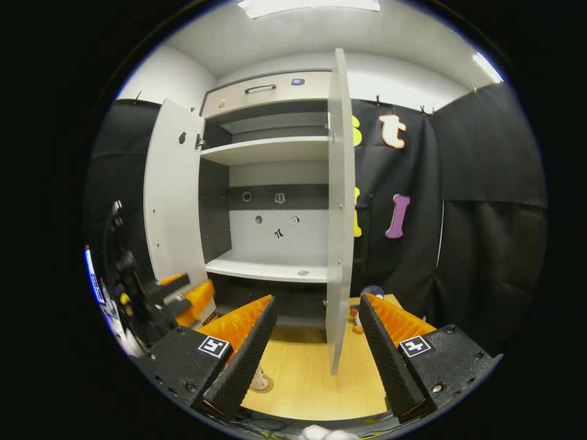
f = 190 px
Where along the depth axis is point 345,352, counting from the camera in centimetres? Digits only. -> 47.5
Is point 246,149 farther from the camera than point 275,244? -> No
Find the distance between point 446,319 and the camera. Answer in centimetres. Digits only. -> 72.2
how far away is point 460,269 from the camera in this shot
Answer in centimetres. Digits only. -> 72.0
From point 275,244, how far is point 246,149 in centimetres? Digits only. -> 48.0
